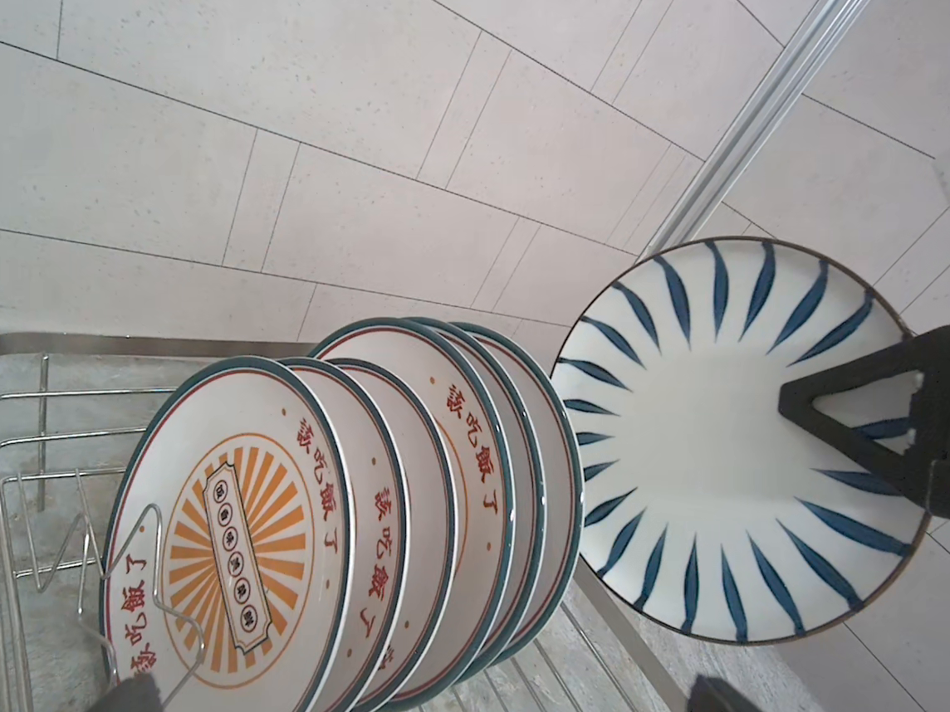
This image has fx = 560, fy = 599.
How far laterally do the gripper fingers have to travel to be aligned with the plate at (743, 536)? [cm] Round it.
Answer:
17 centimeters right
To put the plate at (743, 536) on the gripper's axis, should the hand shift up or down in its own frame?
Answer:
down
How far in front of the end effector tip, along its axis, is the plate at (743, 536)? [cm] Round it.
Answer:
17 centimeters
